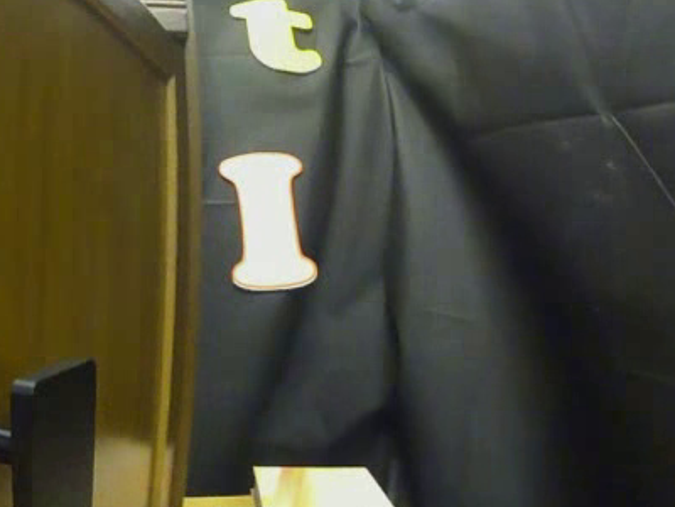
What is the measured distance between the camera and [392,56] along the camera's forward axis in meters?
1.24

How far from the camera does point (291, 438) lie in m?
1.15

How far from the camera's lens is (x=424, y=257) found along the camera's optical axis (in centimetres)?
110.6

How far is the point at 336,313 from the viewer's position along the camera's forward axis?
1.19 m

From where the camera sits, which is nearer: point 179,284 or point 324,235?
point 179,284

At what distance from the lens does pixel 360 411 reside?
1.16 m

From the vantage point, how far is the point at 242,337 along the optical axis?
3.673 ft

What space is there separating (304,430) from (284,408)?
7.6cm

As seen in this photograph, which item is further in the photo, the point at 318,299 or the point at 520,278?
the point at 318,299

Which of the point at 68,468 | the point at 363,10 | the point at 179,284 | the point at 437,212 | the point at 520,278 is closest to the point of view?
the point at 68,468

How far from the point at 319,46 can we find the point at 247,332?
80.7 centimetres

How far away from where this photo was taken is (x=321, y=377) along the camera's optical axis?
1.17 meters

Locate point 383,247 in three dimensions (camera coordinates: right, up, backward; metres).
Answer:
(0.106, 0.016, -1.218)

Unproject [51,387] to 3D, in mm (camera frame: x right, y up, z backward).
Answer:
(-59, -32, -98)

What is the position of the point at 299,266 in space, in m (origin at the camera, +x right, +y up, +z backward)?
(-0.083, -0.031, -1.174)

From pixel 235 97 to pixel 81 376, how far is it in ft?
3.76

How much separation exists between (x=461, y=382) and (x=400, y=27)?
856mm

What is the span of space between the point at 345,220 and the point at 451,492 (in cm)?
67.0

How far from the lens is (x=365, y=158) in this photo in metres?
1.25

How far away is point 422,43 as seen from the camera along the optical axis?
1111mm

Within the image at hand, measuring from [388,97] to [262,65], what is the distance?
0.999ft

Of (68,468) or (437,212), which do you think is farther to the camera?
(437,212)

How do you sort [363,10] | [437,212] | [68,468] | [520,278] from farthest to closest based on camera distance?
[363,10] > [437,212] > [520,278] > [68,468]
